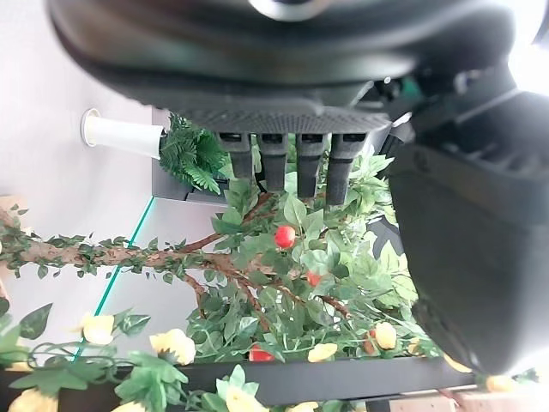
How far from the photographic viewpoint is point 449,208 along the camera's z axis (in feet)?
0.249

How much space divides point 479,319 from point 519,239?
31mm

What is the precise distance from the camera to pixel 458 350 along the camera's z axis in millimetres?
93

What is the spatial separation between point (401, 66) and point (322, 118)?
0.075 ft

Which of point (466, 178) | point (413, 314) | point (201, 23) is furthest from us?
point (413, 314)

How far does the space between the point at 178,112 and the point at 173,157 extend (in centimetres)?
179.8

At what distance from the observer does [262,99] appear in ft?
0.197

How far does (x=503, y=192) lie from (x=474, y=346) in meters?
0.055

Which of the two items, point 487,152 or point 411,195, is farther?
point 411,195

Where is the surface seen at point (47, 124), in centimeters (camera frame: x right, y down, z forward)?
(-113.5, -42.3, 123.2)

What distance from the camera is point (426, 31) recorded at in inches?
1.84

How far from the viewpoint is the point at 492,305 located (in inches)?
2.98

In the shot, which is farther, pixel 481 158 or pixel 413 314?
pixel 413 314

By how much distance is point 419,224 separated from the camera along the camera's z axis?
0.292 ft

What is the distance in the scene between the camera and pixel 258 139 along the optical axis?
0.139 metres

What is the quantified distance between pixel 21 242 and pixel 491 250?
4.521 ft

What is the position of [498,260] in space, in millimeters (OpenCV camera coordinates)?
(57, 12, 70)

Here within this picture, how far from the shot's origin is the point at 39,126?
117.8cm

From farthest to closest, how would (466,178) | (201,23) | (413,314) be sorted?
(413,314)
(466,178)
(201,23)

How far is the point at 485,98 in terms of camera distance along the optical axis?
0.198 feet

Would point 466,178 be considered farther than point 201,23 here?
Yes

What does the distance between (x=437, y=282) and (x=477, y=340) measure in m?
0.020

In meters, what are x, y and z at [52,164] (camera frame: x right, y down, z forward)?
(-1.187, -0.253, 1.319)
